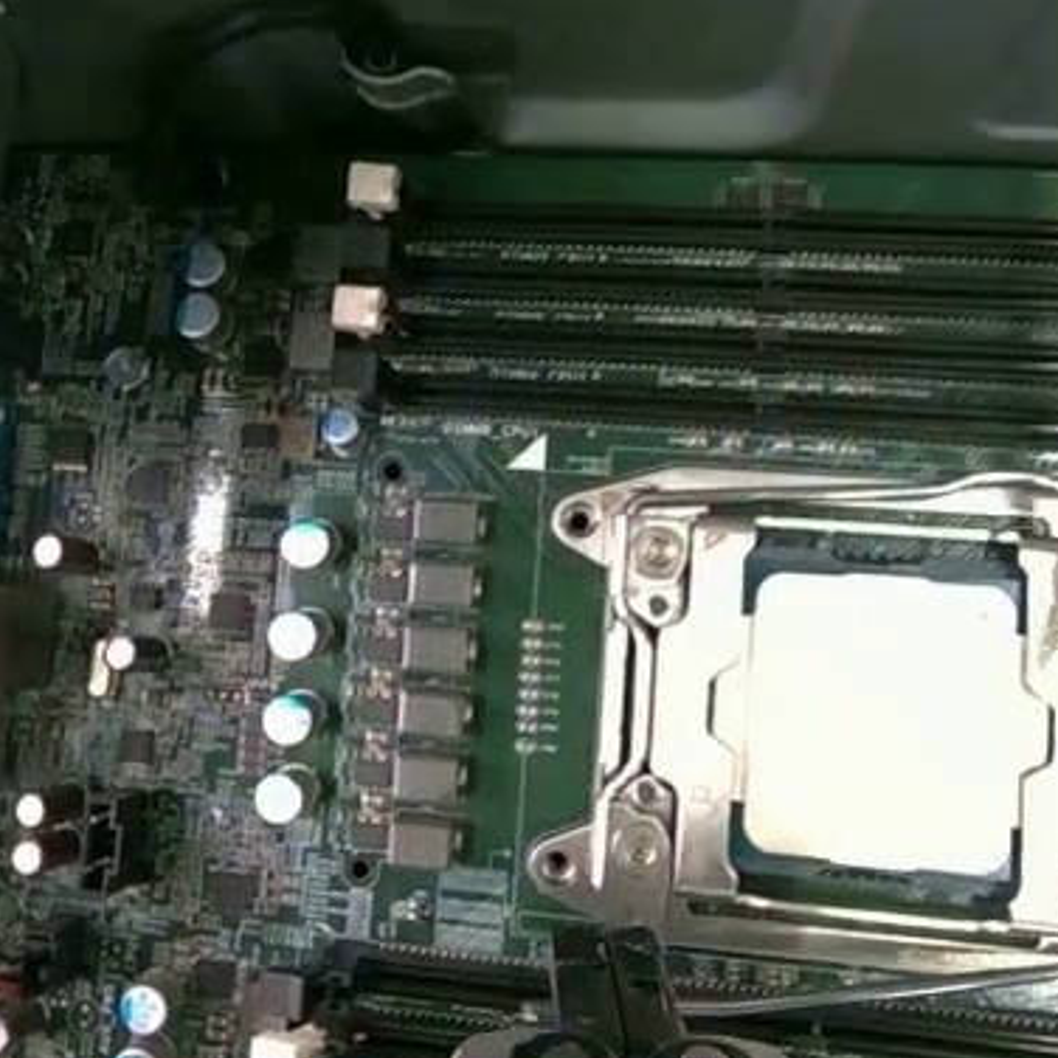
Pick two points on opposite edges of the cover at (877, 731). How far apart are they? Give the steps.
Physical span ~ 7.9 cm
Opposite edges: (870, 998), (885, 483)
Apparent span = sqrt((885 - 870)**2 + (998 - 483)**2) = 515 px
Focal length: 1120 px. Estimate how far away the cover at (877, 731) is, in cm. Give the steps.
Distance from the camera = focal length * physical span / apparent span = 1120 * 7.9 / 515 = 17.2 cm
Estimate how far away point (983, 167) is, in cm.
18.3
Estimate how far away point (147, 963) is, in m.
0.186
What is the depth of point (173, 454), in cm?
19.6
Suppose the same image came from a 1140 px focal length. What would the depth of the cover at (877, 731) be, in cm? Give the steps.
Distance from the camera = focal length * physical span / apparent span = 1140 * 7.9 / 515 = 17.5 cm
